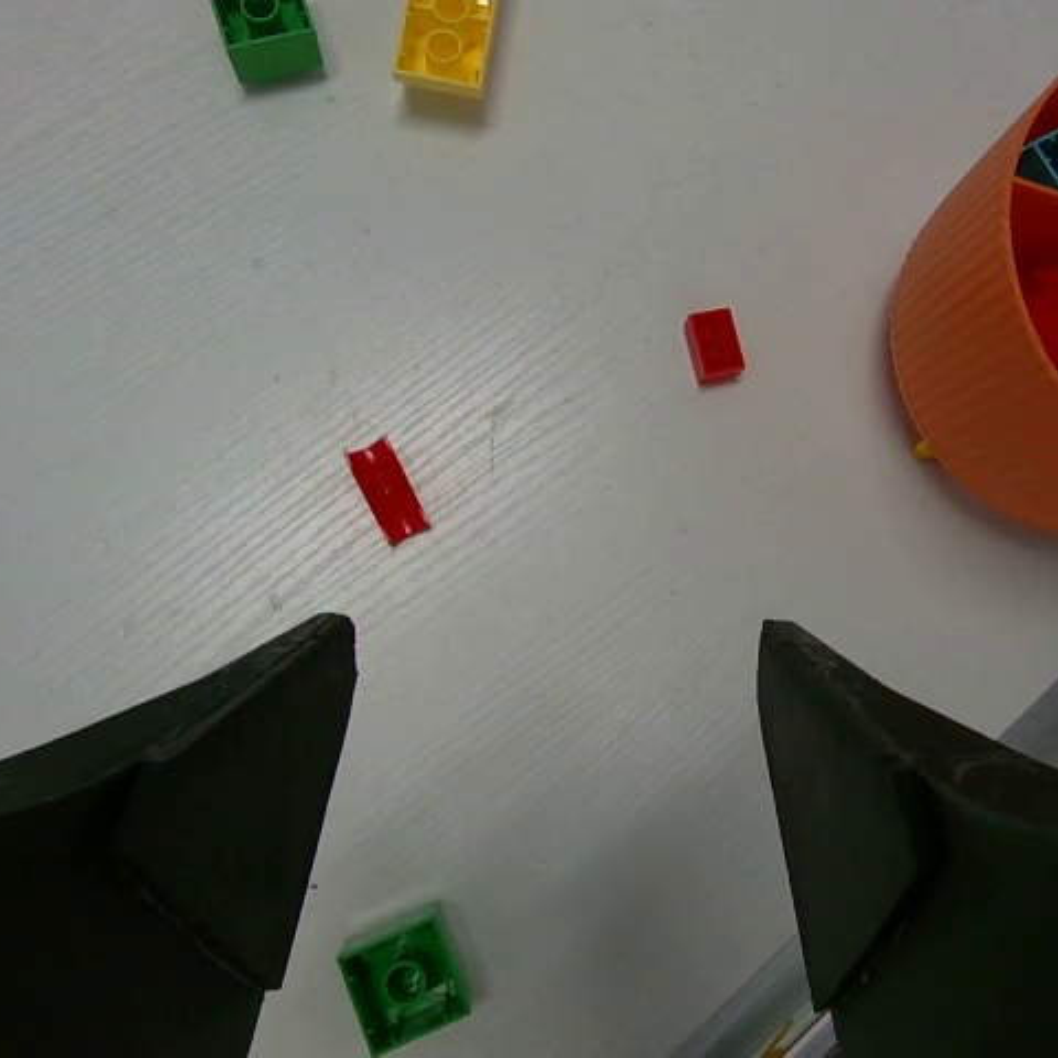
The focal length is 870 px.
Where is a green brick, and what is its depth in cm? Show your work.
Position in the image: (406, 986)
Edge pixels: (353, 1000), (457, 961)
Apparent size = √((457 - 353)² + (1000 - 961)²) = 111 px
Physical size ≈ 3.2 cm
Depth = focal length · physical size / apparent size = 870 · 3.2 / 111 = 25.1 cm
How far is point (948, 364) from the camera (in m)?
0.27
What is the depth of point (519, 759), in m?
0.29
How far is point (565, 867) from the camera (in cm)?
29.1
